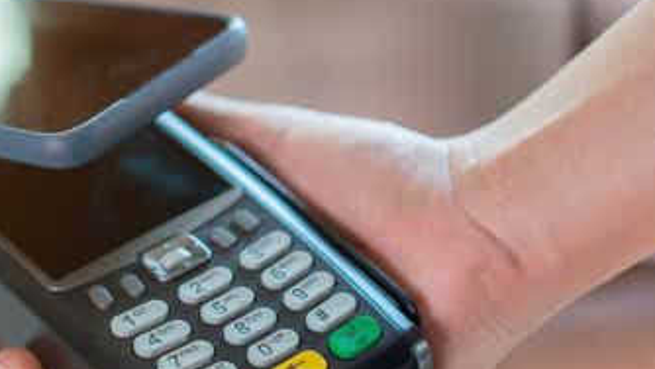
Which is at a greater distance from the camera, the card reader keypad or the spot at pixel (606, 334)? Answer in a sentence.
Of the card reader keypad and the spot at pixel (606, 334), the more remote from the camera is the spot at pixel (606, 334).
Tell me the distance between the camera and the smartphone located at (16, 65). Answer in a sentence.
Seen from the camera, the smartphone located at (16, 65) lies at a depth of 0.755 m.
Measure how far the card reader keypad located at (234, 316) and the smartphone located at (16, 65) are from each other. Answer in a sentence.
Taking depth into account, the card reader keypad located at (234, 316) and the smartphone located at (16, 65) are 0.114 m apart.
